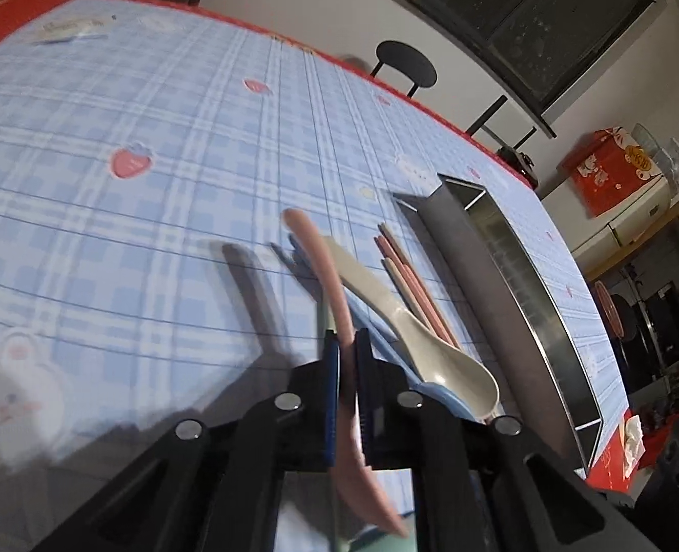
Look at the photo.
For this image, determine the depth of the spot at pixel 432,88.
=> Approx. 46.3 in
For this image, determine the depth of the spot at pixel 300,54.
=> Approx. 13.9 in
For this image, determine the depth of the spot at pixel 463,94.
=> Approx. 47.6 in
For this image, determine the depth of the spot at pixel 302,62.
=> Approx. 13.2 in
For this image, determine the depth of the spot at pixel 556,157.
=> Approx. 62.7 in
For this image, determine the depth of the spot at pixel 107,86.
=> Approx. 5.9 in
